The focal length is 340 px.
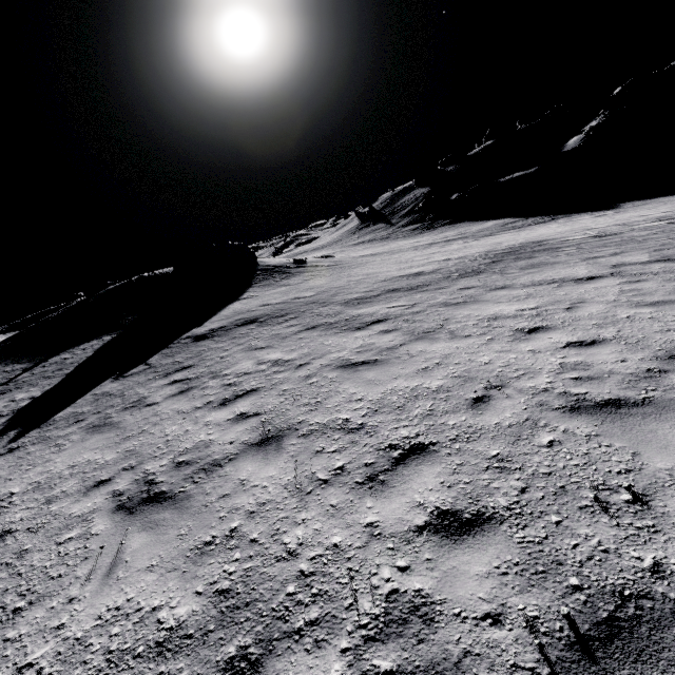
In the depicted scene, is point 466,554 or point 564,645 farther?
point 466,554

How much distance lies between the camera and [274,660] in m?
2.36

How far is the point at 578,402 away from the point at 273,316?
36.5 feet

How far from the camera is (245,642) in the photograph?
2.53 m

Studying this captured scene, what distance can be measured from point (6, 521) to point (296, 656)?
530 cm

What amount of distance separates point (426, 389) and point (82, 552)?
4.84 m

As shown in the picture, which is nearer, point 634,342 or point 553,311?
point 634,342

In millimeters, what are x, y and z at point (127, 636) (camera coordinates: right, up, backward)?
(-1758, -2499, -2820)

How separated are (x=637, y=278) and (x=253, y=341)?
1042 cm

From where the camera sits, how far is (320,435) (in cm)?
486

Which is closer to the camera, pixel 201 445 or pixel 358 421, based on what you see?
pixel 358 421

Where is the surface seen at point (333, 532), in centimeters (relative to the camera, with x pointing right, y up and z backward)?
(-4, -187, -324)

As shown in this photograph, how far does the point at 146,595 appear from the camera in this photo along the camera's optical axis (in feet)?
10.3

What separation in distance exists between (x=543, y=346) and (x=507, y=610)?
445 centimetres

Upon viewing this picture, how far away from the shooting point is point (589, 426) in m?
3.64

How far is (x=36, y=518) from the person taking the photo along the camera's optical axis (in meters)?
4.84

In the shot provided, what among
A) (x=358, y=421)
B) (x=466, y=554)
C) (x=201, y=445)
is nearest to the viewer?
(x=466, y=554)

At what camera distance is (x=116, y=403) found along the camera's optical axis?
883cm

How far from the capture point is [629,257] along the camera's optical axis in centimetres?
1028

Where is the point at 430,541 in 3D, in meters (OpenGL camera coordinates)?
(0.80, -1.75, -2.89)

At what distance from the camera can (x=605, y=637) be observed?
2031 millimetres

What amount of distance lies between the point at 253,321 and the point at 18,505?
9225 millimetres

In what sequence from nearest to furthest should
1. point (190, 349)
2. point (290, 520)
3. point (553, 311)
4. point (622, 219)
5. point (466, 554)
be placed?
point (466, 554) → point (290, 520) → point (553, 311) → point (190, 349) → point (622, 219)
